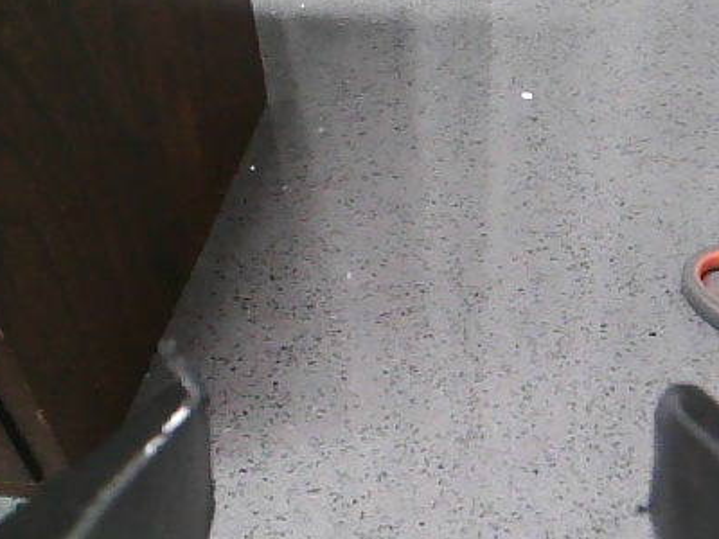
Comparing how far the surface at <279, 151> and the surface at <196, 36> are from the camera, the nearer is the surface at <196, 36>.
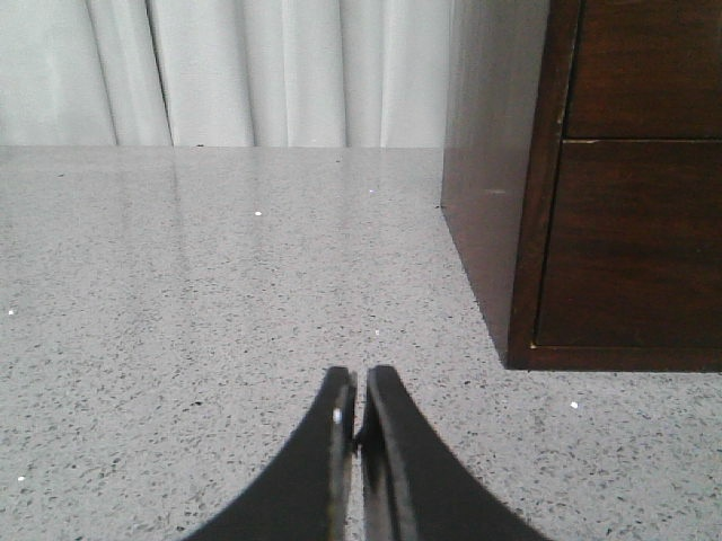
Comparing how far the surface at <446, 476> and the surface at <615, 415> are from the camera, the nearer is the surface at <446, 476>.
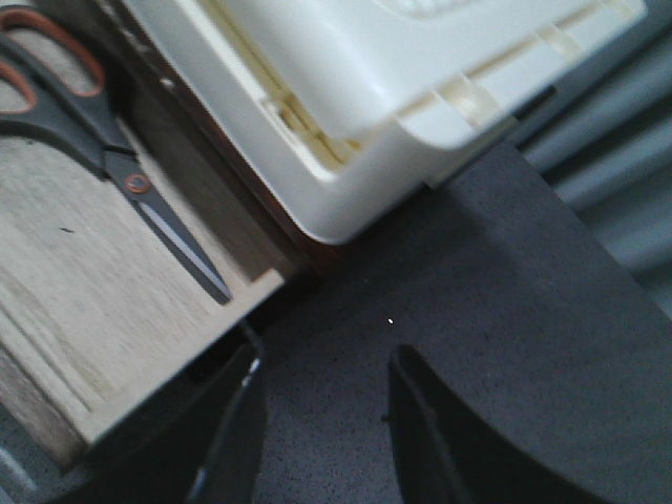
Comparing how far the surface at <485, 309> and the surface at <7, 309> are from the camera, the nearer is the surface at <7, 309>.
